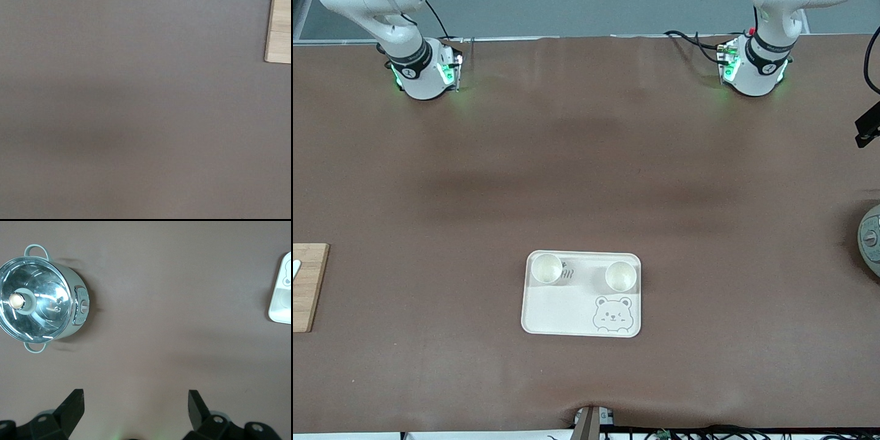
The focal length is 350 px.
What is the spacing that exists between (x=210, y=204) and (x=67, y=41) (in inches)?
16.74

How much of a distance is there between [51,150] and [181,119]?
0.263 m

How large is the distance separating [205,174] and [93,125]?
240 millimetres

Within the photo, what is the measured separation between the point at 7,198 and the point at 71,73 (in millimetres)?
295

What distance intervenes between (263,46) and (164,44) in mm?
182

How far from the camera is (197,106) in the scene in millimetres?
656

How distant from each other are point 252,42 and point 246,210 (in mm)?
337

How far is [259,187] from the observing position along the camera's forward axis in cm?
68.9

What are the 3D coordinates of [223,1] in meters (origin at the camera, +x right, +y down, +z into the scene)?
(0.139, -0.194, 0.611)

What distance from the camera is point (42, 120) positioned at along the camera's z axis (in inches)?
26.47

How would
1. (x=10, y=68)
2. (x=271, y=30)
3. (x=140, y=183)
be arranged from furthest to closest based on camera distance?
(x=140, y=183), (x=10, y=68), (x=271, y=30)

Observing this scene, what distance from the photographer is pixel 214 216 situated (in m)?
0.706

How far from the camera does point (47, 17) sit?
628 millimetres

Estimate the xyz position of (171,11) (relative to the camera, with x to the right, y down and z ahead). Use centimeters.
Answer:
(4.7, -17.7, 61.8)

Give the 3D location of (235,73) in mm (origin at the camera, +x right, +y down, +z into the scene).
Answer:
(168, -67, 639)

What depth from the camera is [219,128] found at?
2.179 feet

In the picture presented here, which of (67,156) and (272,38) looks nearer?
(272,38)

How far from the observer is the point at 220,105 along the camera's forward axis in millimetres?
654

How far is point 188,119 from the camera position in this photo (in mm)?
662

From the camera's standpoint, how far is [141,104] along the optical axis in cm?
65.9

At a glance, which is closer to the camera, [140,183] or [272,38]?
[272,38]

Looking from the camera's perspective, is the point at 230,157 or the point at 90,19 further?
the point at 230,157

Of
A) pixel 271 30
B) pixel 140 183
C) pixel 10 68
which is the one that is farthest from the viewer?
pixel 140 183
